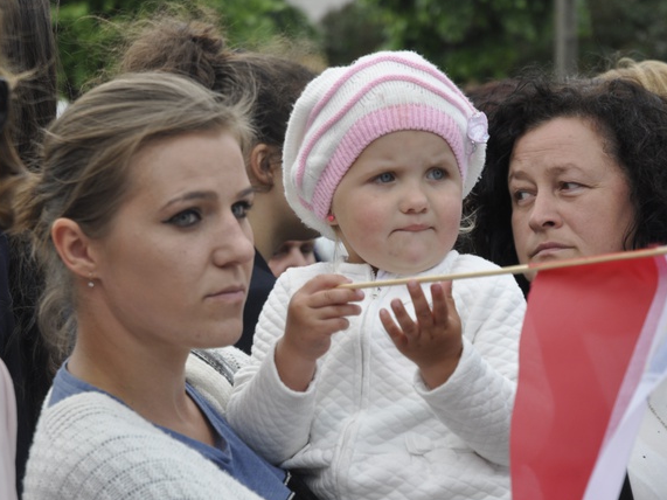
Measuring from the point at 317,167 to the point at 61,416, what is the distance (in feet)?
3.06

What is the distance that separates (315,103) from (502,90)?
1167 mm

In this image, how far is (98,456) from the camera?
2.12 meters

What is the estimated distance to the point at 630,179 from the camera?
10.7ft

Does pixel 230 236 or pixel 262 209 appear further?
pixel 262 209

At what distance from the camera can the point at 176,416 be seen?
2459 millimetres

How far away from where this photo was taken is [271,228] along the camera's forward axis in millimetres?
3998

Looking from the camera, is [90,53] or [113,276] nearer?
[113,276]

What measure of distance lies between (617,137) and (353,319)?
981 millimetres

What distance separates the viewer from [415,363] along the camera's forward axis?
264 cm

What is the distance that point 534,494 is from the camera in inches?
84.8

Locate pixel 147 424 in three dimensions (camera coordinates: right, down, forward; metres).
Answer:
(-0.34, 0.32, 2.27)

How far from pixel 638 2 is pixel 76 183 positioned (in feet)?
107

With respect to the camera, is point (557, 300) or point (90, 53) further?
point (90, 53)

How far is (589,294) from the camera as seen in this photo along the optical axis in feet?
7.37

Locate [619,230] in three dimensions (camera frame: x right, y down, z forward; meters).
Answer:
(0.75, -0.05, 3.23)

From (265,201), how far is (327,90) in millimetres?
1128

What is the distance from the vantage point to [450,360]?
246 centimetres

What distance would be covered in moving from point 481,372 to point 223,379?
0.70 metres

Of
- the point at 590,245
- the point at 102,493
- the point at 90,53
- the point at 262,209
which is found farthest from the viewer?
the point at 90,53

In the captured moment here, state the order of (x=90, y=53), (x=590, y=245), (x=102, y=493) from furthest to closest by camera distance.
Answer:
1. (x=90, y=53)
2. (x=590, y=245)
3. (x=102, y=493)

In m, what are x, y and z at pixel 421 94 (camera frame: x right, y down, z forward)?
(0.20, -0.36, 2.80)

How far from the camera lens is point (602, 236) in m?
3.18
